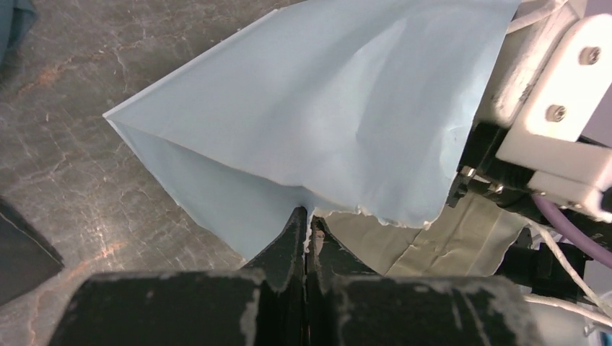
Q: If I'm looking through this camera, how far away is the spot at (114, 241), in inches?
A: 11.8 in.
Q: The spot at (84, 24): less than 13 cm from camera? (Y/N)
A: N.
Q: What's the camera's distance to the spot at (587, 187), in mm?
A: 97 mm.
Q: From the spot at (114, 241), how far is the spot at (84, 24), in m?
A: 0.210 m.
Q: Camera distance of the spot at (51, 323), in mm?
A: 276 mm.
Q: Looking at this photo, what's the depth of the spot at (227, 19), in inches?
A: 14.1 in.
